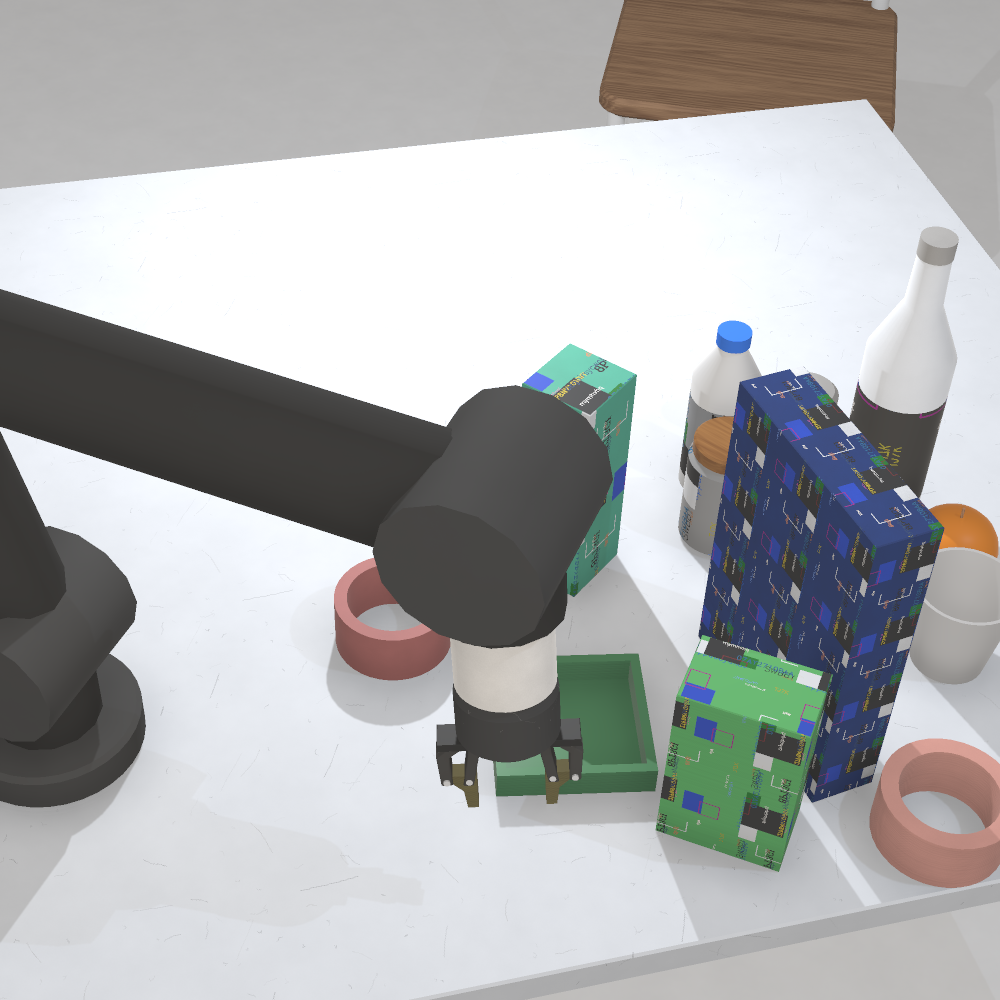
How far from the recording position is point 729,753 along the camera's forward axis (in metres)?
1.222

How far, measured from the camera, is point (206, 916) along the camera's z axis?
1.243 metres

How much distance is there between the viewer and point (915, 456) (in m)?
1.484

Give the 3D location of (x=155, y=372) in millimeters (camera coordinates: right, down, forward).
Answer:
(-208, -77, 1045)

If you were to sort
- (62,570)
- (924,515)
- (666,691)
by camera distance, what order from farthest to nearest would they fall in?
(666,691), (62,570), (924,515)

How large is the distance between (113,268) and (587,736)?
2.560 feet

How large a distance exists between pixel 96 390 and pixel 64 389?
0.067ft

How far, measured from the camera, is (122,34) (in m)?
3.603

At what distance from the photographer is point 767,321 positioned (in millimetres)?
1787

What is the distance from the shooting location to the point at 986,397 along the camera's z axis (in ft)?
5.601

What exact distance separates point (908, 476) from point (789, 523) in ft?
0.940

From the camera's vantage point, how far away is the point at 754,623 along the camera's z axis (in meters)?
1.350

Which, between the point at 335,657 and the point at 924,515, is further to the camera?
the point at 335,657

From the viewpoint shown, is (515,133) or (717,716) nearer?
(717,716)

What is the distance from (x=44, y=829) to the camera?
1.293 meters

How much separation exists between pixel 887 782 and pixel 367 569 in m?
0.451

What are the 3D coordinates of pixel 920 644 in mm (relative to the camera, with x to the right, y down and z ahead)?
(344, 118, 1416)
